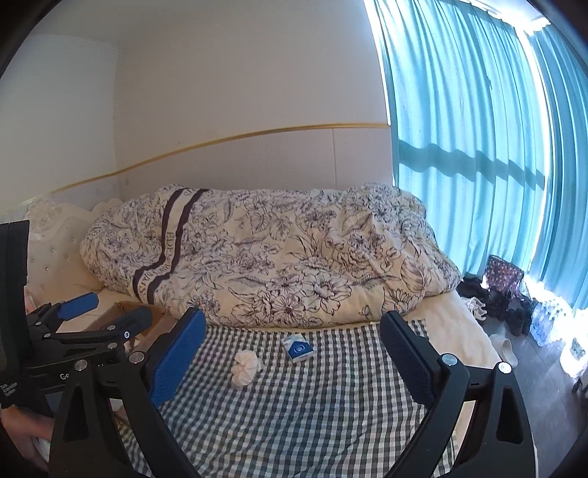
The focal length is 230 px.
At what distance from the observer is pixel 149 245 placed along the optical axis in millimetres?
886

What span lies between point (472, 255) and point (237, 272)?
1644 mm

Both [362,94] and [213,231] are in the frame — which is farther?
[362,94]

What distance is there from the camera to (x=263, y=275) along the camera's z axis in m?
0.661

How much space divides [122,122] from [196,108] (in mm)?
807

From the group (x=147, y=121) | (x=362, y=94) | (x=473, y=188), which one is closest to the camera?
(x=362, y=94)

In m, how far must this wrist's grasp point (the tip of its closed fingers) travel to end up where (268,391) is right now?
0.375

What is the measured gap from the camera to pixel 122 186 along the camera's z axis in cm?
145.0

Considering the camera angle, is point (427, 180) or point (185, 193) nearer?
point (185, 193)

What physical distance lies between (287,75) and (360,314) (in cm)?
127.0

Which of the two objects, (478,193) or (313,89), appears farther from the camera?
(478,193)

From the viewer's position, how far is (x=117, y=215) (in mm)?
913

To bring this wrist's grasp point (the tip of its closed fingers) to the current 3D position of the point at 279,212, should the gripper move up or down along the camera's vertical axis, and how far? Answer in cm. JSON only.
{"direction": "up", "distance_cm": 16.4}

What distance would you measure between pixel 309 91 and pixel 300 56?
0.819ft

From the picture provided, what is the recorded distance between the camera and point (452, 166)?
43.63 inches

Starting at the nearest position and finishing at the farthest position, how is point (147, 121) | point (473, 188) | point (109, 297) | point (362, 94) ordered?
1. point (109, 297)
2. point (362, 94)
3. point (473, 188)
4. point (147, 121)

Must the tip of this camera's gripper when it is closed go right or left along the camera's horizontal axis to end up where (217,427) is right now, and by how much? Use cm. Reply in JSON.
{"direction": "left", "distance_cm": 14.6}

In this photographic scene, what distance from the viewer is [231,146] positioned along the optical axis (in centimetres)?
122.9

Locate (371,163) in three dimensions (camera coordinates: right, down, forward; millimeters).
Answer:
(432, -468, 1153)

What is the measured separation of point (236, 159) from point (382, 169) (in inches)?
33.34

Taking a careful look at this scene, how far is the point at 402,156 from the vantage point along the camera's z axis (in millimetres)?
1169

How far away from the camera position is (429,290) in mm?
509

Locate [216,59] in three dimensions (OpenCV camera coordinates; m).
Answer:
(-0.498, -1.214, 1.028)

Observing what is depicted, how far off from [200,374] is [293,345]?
9.25 inches

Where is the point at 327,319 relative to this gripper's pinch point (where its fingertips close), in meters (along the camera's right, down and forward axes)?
(0.082, 0.144, 0.413)

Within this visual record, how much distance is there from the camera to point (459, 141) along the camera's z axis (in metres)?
1.032

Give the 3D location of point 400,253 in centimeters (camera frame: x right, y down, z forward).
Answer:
(28.5, 1.7, 55.8)
